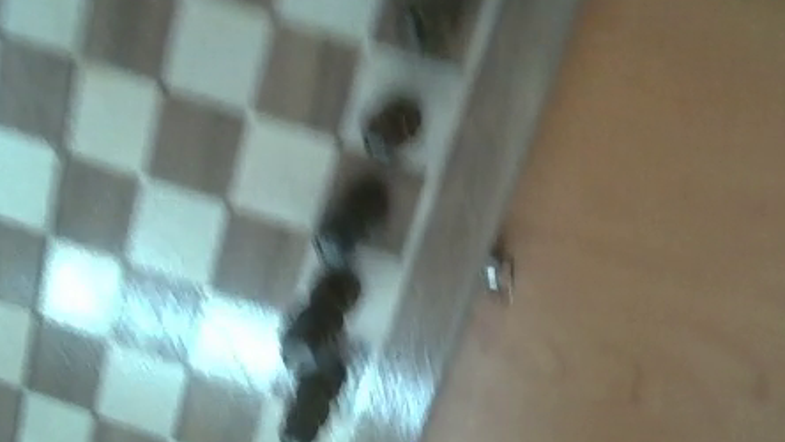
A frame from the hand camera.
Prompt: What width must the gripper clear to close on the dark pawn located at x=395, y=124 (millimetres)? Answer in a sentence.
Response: From the image, the width of the dark pawn located at x=395, y=124 is estimated at 14 millimetres.

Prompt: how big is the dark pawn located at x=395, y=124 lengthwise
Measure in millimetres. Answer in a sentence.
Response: Measured end to end, the dark pawn located at x=395, y=124 is approximately 21 millimetres.

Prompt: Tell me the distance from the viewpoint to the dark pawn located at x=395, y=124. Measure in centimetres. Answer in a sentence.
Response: The dark pawn located at x=395, y=124 lies at roughly 21.3 centimetres from the camera.

